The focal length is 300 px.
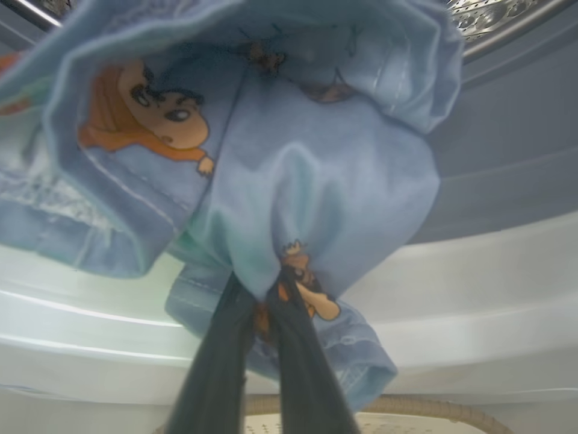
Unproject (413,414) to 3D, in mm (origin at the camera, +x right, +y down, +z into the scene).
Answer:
(87, 138, 211)

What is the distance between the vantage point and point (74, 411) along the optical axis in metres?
0.324

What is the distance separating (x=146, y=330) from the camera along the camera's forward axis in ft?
0.461

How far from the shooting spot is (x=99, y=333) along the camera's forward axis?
0.133 m

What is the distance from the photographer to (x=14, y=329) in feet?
0.394

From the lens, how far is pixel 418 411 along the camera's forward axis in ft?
0.691

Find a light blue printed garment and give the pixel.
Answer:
(306, 180)

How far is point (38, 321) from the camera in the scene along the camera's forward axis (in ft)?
0.404

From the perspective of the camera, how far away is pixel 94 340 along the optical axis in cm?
13.2

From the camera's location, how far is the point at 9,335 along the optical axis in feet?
0.393
